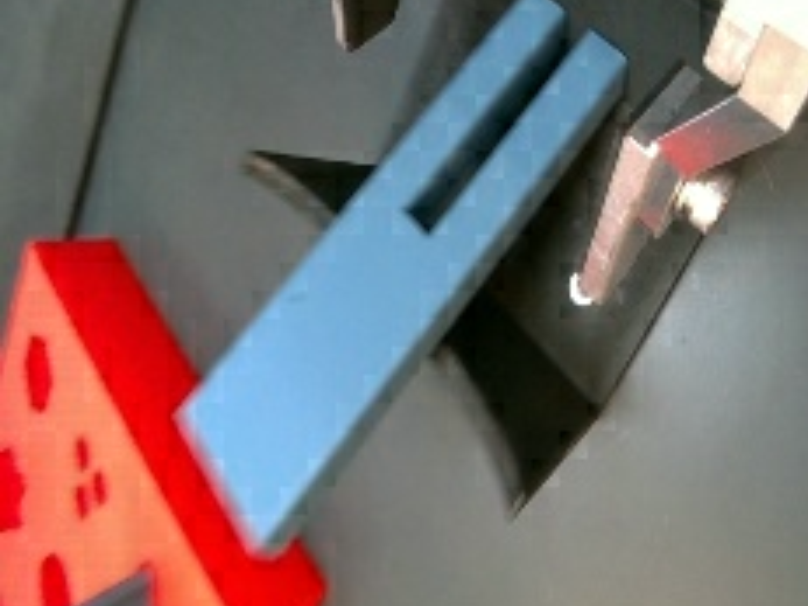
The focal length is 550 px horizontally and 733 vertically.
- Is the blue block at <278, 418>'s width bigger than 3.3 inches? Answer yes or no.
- No
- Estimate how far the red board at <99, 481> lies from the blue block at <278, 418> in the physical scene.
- Approx. 8.2 inches
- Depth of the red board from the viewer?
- Approx. 11.4 inches
